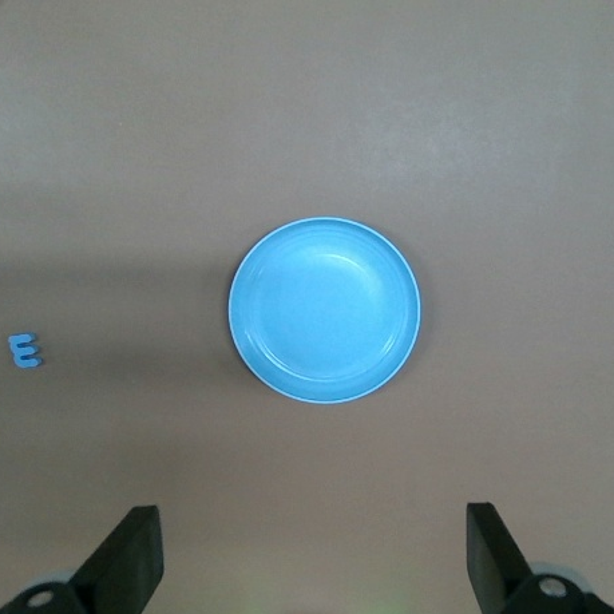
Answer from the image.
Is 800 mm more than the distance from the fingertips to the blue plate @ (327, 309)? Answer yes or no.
yes

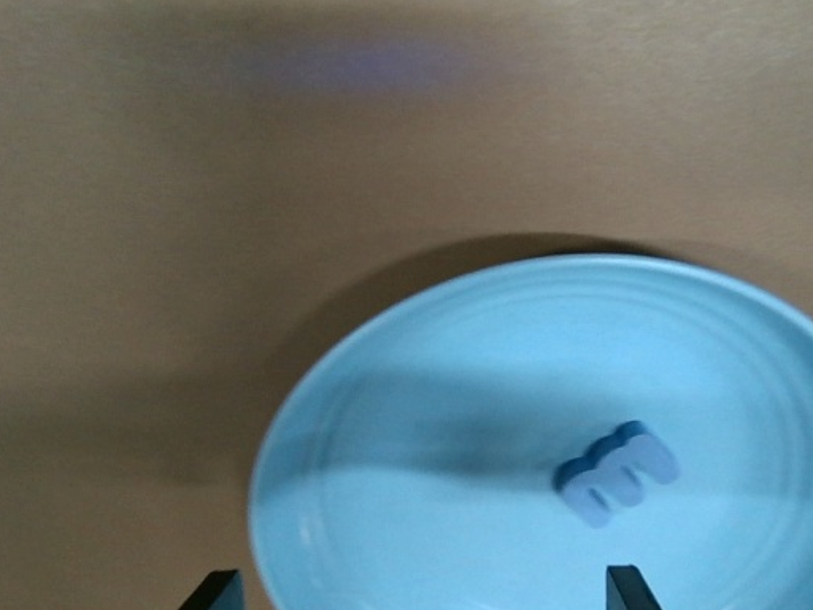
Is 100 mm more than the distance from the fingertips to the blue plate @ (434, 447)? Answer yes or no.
yes

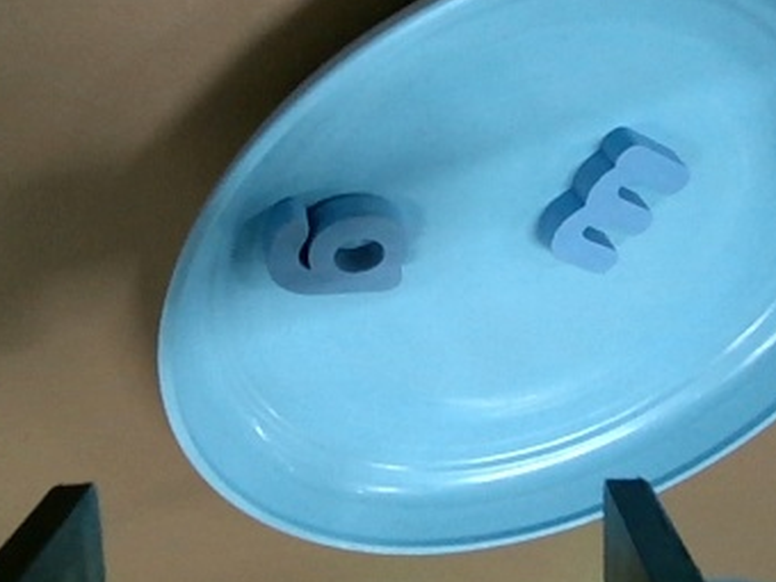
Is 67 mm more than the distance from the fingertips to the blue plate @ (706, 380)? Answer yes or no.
no

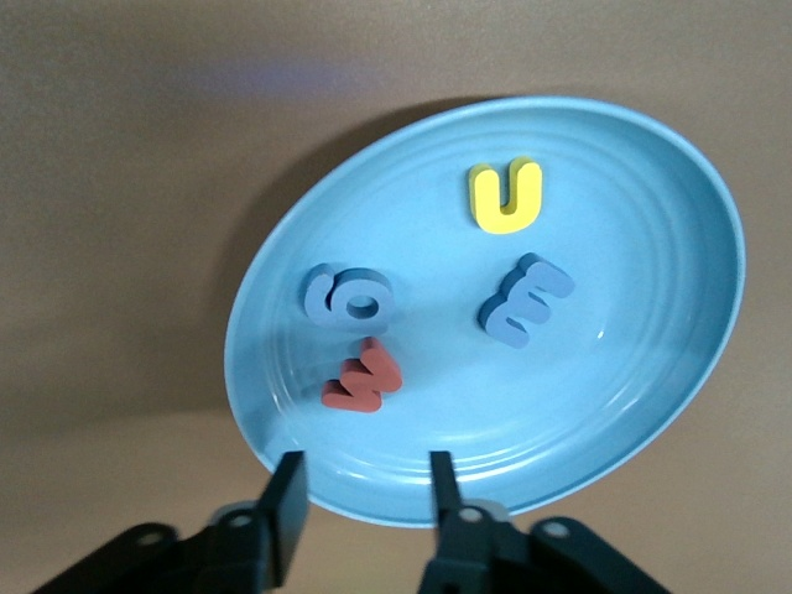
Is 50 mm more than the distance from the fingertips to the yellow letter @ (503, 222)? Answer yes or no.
no

